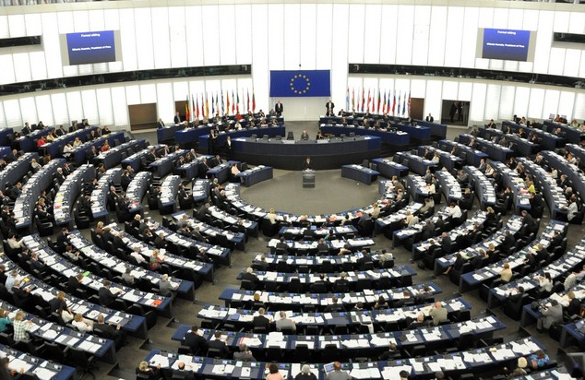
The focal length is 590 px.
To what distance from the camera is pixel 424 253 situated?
19866mm

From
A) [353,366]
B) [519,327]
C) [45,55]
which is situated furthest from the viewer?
[45,55]

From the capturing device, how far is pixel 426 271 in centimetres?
2000

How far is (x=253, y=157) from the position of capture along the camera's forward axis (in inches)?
1278

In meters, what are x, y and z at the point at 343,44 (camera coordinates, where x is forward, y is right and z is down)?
(39.22, 3.42, -9.69)

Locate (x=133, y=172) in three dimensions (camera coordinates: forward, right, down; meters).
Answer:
(28.15, -7.48, -0.81)

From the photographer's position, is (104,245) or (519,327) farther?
(104,245)

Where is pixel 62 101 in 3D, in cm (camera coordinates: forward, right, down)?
(3661, -1403, -538)

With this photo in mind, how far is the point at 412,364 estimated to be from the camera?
13326 mm

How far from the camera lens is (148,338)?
52.5 ft

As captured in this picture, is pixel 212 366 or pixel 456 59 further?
pixel 456 59

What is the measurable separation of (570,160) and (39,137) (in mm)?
26514

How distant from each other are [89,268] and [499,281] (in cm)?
1257

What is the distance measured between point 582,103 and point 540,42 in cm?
452

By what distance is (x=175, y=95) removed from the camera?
3942 centimetres

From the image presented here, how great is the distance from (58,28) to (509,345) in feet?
103

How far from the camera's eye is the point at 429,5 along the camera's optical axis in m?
37.2

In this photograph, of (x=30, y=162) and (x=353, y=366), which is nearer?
(x=353, y=366)

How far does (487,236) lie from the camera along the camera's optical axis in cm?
2097

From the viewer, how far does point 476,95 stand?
38174 millimetres

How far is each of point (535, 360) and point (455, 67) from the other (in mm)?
28211

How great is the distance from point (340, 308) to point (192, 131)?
66.4 feet

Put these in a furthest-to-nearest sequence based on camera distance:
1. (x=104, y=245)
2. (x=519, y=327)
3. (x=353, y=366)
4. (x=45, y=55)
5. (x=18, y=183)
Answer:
(x=45, y=55) > (x=18, y=183) > (x=104, y=245) > (x=519, y=327) > (x=353, y=366)
